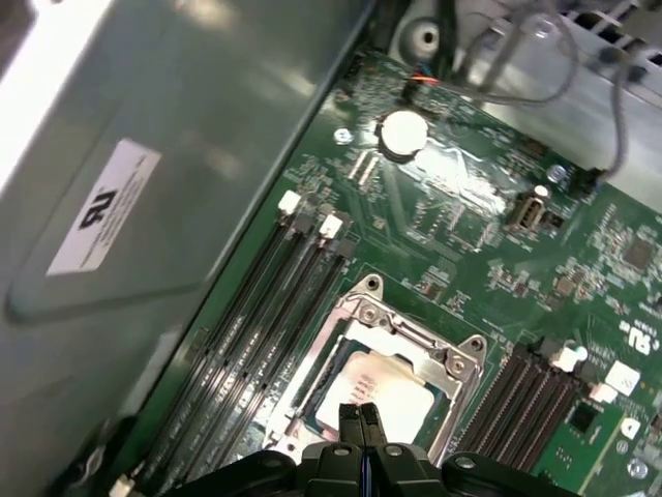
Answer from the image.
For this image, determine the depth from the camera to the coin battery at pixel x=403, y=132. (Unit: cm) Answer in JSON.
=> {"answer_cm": 18.5}
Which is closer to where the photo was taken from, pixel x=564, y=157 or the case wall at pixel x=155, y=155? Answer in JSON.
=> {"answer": "case wall at pixel x=155, y=155"}
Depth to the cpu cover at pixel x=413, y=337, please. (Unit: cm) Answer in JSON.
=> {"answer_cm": 18.4}
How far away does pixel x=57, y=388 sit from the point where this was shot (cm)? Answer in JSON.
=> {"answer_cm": 10.9}
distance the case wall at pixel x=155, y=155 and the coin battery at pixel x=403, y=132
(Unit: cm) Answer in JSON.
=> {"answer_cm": 12.4}
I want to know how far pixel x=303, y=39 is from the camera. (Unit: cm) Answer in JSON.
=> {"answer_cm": 13.4}
